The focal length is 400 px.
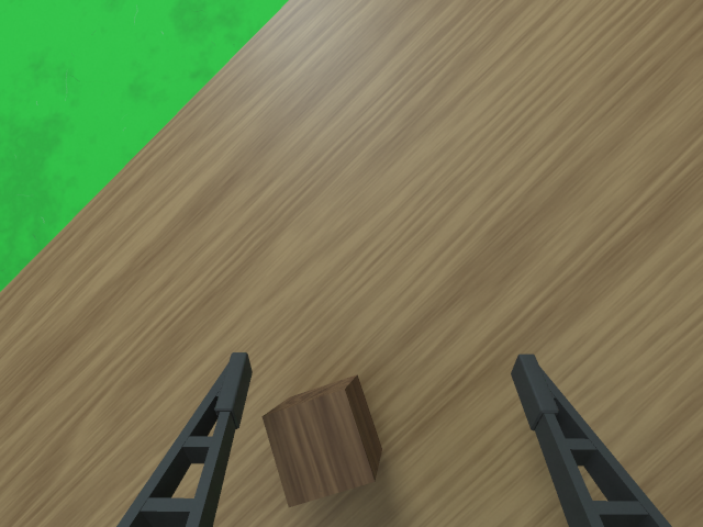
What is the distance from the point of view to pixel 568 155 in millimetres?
163

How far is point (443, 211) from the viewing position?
6.64 inches

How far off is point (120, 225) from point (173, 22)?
10.5 centimetres

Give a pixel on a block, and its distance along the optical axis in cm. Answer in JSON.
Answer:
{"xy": [323, 441], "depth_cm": 13.6}

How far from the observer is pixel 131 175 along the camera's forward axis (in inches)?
7.64

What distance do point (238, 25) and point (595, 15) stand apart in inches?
6.29

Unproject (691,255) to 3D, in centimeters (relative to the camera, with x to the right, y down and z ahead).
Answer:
(12.9, -0.3, 15.2)

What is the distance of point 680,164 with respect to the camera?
0.513 feet

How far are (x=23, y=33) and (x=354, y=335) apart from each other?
23.9cm

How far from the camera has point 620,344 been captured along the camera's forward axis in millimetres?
153

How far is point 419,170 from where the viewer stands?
0.565 ft

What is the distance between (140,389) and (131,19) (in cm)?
18.4

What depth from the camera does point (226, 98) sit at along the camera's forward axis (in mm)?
191

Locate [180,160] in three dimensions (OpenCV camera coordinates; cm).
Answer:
(-8.1, -4.9, 19.1)

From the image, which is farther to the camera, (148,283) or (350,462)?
(148,283)

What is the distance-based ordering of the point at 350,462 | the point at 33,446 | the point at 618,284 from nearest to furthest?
the point at 350,462, the point at 618,284, the point at 33,446

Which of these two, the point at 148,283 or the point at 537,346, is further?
the point at 148,283

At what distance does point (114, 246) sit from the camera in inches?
7.53
